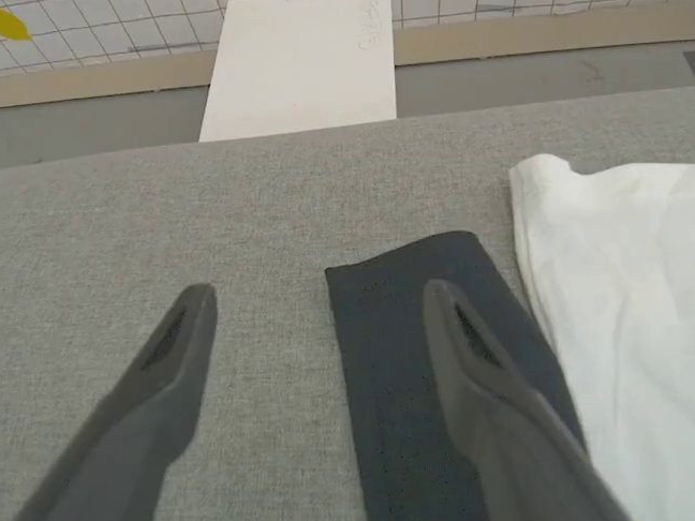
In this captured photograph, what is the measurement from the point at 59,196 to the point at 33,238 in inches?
1.10

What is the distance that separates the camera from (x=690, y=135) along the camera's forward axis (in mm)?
241

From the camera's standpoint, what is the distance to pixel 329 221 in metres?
0.238

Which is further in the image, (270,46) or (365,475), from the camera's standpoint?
(270,46)

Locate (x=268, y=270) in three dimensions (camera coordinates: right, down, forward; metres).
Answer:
(-0.035, 0.004, 0.227)

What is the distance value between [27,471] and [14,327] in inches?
2.69

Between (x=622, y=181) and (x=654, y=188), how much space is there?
0.012 metres

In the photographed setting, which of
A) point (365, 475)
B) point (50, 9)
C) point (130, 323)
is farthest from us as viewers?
point (50, 9)

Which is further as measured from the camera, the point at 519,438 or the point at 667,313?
the point at 667,313

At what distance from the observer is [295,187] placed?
0.251 metres

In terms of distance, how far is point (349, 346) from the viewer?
0.199 meters

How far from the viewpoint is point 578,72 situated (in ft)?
2.419

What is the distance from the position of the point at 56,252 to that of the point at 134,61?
61.6 cm

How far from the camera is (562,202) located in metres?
0.221

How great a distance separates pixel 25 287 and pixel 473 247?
206 millimetres

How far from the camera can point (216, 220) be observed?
246 mm

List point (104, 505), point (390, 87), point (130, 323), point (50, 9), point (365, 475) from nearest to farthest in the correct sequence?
point (104, 505), point (365, 475), point (130, 323), point (390, 87), point (50, 9)

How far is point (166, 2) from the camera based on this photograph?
0.680m

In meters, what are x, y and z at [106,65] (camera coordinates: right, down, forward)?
(-0.363, -0.295, 0.767)

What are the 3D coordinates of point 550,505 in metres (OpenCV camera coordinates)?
(0.025, 0.030, 0.067)

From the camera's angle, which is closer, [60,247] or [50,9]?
[60,247]

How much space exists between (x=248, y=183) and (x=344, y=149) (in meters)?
0.051

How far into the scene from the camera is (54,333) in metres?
0.224
